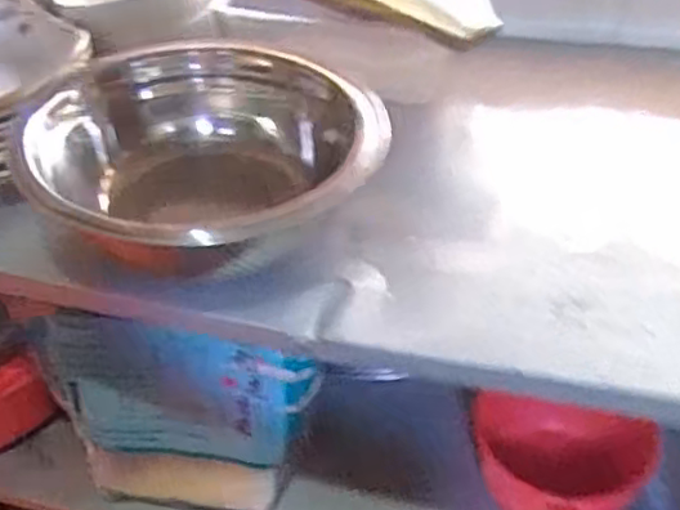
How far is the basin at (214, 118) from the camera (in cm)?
60.5
